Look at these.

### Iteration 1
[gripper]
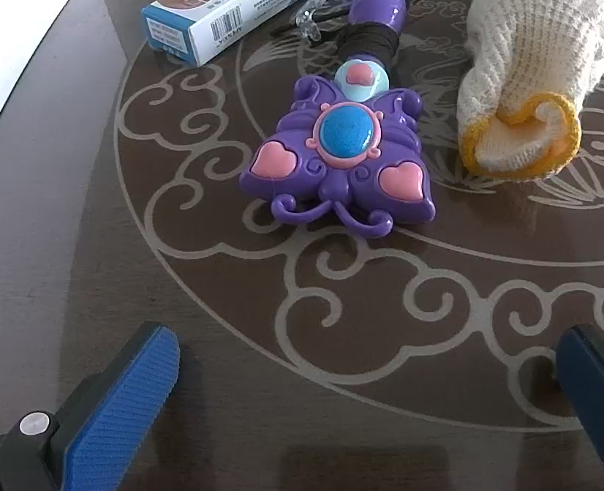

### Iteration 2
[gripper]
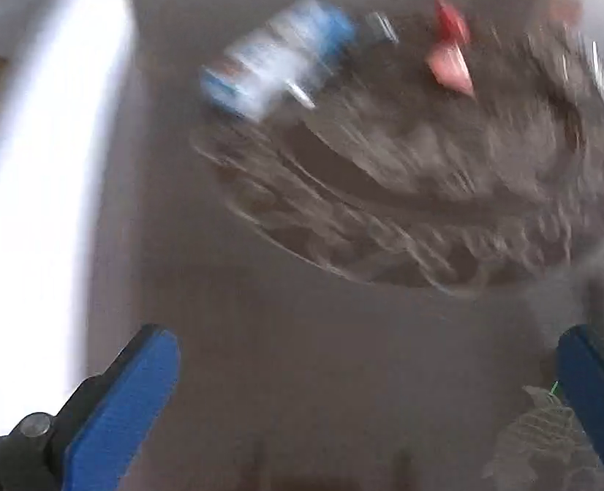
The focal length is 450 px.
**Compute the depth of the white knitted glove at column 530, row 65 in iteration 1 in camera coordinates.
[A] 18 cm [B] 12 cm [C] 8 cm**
[B] 12 cm

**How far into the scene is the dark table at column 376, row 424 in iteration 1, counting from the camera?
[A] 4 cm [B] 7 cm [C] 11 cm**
[C] 11 cm

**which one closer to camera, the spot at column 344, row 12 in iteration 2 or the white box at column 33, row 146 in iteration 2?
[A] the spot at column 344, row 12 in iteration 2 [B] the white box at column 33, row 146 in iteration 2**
[B] the white box at column 33, row 146 in iteration 2

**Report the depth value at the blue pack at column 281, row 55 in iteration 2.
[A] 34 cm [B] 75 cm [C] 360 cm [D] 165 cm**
[A] 34 cm

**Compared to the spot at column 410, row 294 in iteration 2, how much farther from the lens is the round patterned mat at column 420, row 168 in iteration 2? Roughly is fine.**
5 cm.

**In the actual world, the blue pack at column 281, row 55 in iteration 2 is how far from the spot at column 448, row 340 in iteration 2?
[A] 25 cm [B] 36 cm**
[A] 25 cm

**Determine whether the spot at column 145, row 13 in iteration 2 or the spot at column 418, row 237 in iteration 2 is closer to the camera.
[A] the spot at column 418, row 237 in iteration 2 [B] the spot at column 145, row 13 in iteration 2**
[A] the spot at column 418, row 237 in iteration 2

